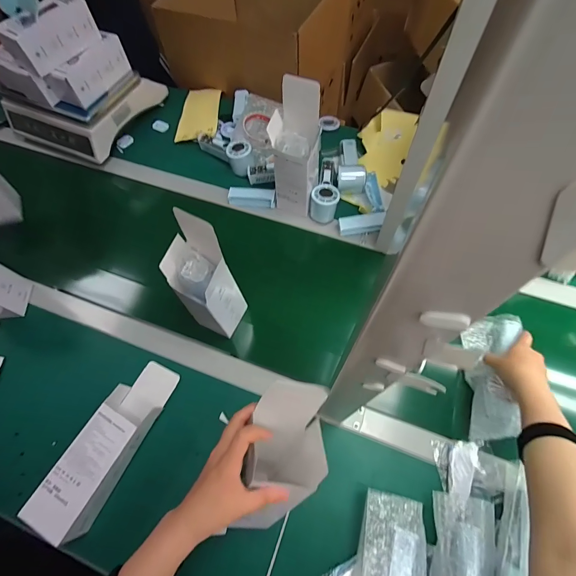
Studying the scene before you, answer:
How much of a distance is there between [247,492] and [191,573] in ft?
0.737

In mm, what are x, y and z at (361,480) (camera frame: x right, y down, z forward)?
(111, 291, 505)

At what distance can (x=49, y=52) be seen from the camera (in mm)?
650

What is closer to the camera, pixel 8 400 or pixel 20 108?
pixel 8 400

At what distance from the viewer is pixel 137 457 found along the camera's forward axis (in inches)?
21.00

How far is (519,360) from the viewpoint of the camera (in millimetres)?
484

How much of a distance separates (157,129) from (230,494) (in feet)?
2.803

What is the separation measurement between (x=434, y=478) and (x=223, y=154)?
2.396ft

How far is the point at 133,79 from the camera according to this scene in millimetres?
783

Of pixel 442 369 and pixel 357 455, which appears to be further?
pixel 442 369

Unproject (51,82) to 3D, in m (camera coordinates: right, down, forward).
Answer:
(-0.497, -0.432, 0.703)

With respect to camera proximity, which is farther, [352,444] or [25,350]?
[25,350]

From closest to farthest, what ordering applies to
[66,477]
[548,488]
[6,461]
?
1. [548,488]
2. [66,477]
3. [6,461]

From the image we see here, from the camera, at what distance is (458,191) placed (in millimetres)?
80

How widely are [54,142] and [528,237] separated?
1.015 metres

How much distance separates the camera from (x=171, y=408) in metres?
0.568

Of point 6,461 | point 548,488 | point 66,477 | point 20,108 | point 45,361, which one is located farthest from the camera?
point 20,108

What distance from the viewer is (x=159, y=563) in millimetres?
320

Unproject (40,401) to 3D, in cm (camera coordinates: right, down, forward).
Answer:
(-42.3, 19.4, 57.0)

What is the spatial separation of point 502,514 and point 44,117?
1.134m

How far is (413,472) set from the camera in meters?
0.490

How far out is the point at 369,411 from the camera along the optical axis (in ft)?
1.802

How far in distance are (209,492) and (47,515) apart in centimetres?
26.9
